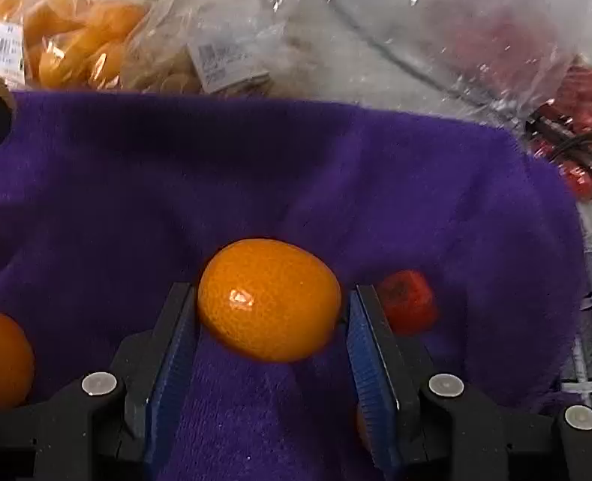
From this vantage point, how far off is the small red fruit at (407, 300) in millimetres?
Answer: 162 mm
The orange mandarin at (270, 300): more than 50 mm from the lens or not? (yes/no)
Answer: Yes
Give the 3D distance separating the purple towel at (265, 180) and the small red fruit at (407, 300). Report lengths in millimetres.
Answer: 83 mm
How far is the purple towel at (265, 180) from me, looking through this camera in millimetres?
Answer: 204 mm
